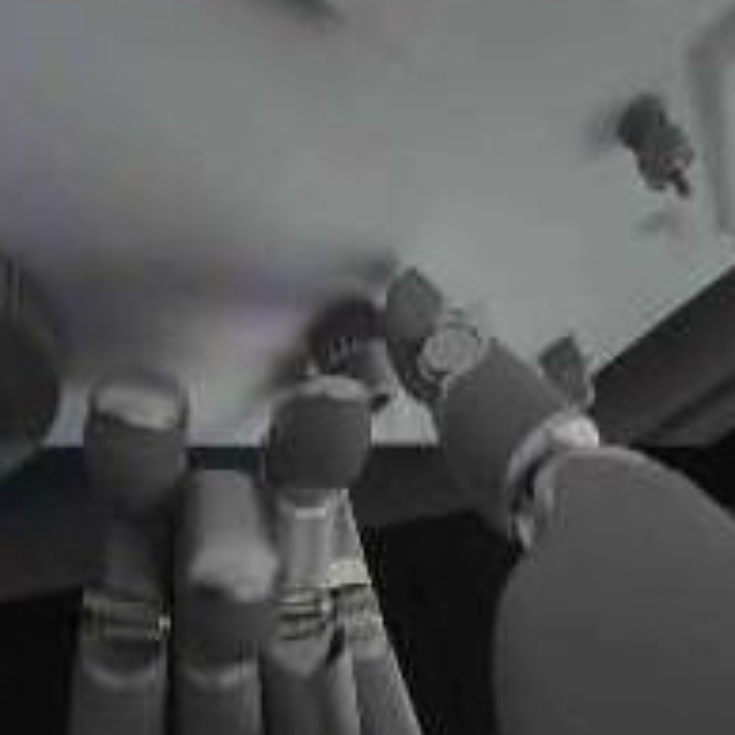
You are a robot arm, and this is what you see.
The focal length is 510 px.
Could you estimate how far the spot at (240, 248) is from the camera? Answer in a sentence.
The depth is 4.1 inches.
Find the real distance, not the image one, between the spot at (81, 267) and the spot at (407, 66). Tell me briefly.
About 2.5 inches.
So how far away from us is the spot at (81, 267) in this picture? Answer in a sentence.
The depth is 3.4 inches.
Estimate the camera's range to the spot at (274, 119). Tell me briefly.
Somewhere near 3.3 inches.
